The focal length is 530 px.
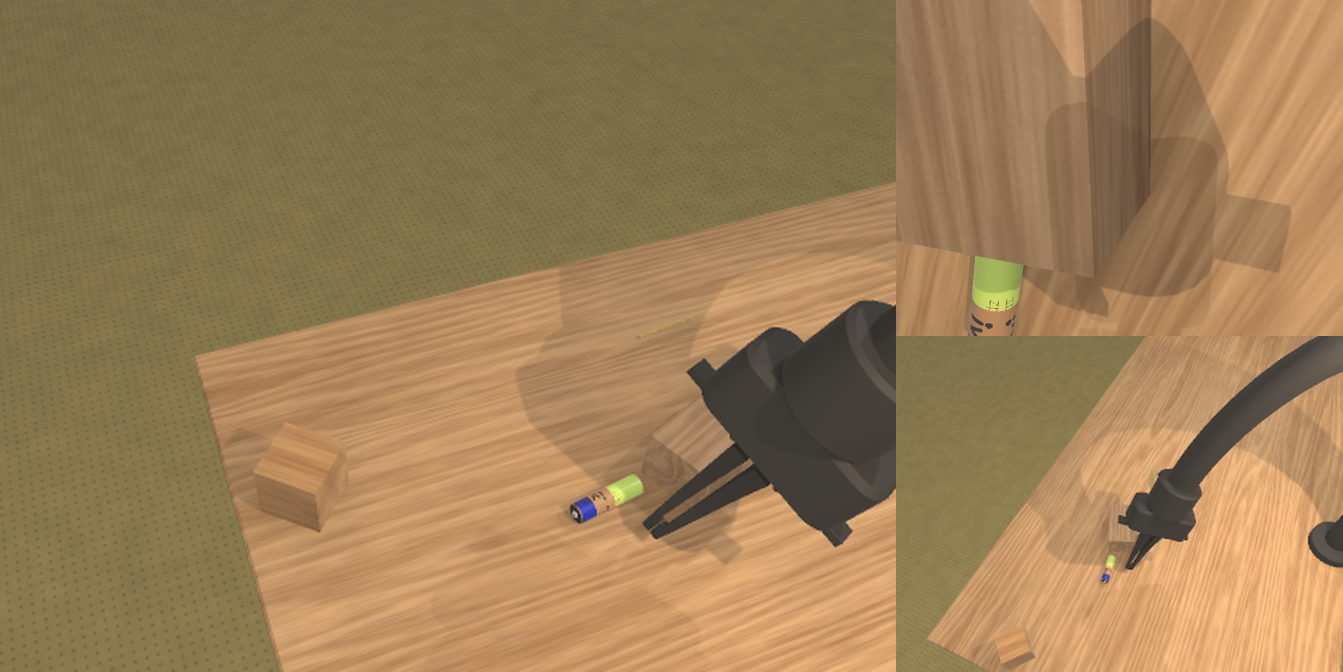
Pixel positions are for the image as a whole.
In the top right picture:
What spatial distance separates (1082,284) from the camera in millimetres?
156

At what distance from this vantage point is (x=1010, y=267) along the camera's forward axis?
0.484ft

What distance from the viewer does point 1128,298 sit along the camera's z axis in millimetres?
153

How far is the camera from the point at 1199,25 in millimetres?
118

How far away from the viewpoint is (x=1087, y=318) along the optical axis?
16.1cm

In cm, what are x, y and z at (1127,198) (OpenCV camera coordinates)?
(0.2, 0.7, 11.8)

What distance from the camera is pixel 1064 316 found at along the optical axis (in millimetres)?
164

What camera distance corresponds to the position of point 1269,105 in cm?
12.0

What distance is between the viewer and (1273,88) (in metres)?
0.118

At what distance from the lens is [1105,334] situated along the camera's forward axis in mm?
161
